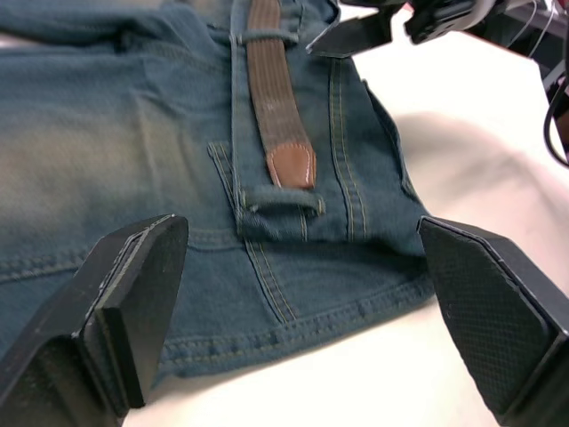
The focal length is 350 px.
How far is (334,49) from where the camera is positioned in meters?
0.278

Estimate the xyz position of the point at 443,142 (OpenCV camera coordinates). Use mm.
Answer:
(157, -70, 345)

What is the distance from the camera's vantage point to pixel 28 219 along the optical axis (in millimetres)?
207

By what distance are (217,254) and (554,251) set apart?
0.270 m

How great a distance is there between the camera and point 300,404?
176 mm

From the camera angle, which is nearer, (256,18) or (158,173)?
(158,173)

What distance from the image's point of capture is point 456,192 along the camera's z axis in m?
0.303

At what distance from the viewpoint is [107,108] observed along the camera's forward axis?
0.274 m

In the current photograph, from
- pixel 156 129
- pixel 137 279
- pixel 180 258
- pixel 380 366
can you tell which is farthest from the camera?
pixel 156 129

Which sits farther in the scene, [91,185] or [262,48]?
[262,48]

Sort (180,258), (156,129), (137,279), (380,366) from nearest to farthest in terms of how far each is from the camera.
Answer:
(137,279) < (180,258) < (380,366) < (156,129)

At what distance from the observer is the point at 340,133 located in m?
0.288

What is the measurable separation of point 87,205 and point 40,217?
0.026 meters

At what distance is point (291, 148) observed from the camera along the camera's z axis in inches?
10.34

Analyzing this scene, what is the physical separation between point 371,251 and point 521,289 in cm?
16.7

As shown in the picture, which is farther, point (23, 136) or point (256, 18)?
point (256, 18)

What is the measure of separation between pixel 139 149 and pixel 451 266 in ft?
0.768

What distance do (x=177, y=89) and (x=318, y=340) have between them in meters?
0.233

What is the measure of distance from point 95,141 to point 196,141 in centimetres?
7.2

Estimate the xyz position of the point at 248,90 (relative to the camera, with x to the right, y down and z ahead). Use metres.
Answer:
(-0.031, -0.106, 0.301)

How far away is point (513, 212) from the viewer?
11.90 inches

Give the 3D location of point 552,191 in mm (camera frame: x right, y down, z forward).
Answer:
(258, -21, 331)

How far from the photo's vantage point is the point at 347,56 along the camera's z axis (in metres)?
0.281
